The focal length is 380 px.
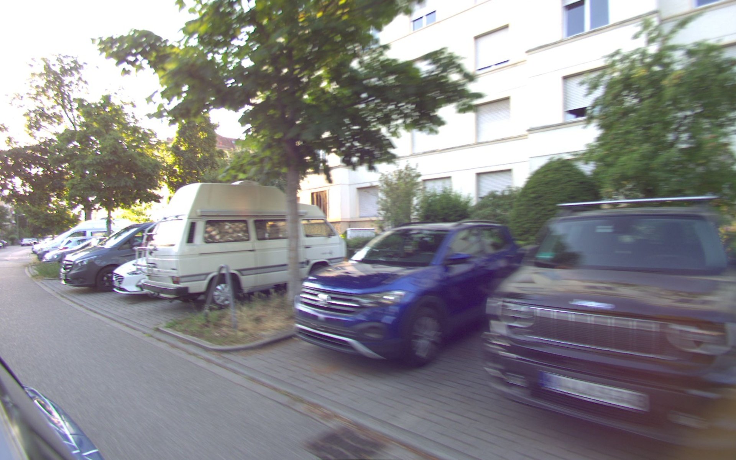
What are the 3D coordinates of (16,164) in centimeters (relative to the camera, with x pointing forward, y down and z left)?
(2171, -354, 1965)

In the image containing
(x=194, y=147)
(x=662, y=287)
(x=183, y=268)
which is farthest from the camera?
(x=194, y=147)

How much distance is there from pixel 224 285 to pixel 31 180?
21.4 metres

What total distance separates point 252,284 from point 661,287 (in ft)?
22.5

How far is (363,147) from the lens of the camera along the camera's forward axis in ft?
25.0

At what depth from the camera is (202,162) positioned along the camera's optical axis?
27738 mm

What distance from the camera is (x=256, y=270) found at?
25.8ft

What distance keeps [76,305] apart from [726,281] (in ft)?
35.9

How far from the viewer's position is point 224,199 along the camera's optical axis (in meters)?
7.69

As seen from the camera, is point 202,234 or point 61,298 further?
point 61,298

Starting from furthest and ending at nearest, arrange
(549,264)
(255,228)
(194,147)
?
(194,147)
(255,228)
(549,264)

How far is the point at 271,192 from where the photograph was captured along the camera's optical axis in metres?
8.61

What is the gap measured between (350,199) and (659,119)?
15280 millimetres

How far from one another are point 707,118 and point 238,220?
454 inches

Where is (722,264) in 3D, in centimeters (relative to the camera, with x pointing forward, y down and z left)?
(291, 26, -273)

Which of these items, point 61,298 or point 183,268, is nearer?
point 183,268

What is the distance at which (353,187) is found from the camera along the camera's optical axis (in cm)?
2199

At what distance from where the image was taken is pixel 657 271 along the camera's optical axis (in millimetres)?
2830

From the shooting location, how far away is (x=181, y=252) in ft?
22.5

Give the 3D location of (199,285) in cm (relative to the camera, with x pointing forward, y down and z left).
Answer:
(706, 101, 300)

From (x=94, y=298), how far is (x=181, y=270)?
4493 millimetres

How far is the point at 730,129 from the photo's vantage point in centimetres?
829

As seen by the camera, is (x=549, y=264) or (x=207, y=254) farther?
(x=207, y=254)
